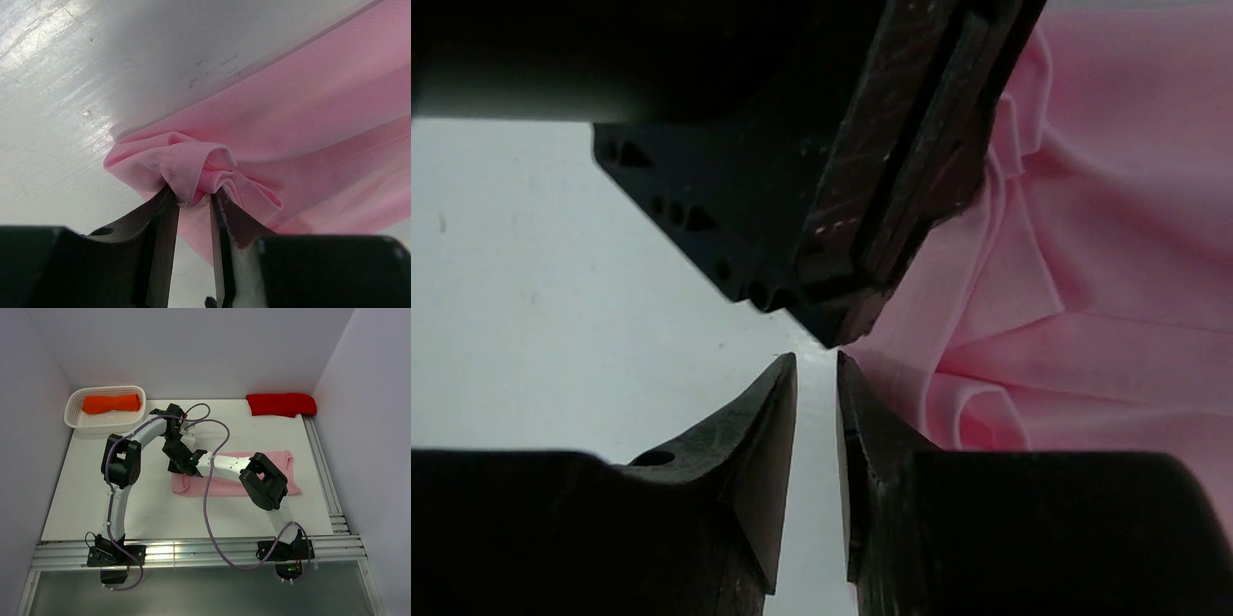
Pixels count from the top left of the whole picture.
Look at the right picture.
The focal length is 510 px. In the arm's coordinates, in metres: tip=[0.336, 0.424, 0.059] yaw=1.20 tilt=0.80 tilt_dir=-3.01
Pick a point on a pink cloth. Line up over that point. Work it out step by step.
Pink cloth: at (1079, 257)
Where the gripper would land: (867, 337)
Offset right in the image ≈ 0.067 m
Offset up in the image ≈ 0.031 m
Image right, in the arm's axes = (cos(yaw), sin(yaw)) = (cos(1.20), sin(1.20)) = (0.362, 0.932)
Image up, in the arm's axes = (-sin(yaw), cos(yaw)) = (-0.932, 0.362)
Move = offset right × image right + offset up × image up = 0.067 × (0.362, 0.932) + 0.031 × (-0.932, 0.362) = (-0.005, 0.074) m
Target = tip + move = (0.336, 0.424) + (-0.005, 0.074) = (0.331, 0.498) m
Length of the move = √((-0.005)² + 0.074²) = 0.074 m
Lined up before moving (within 0.02 m)? 0.074 ≥ 0.02, so no
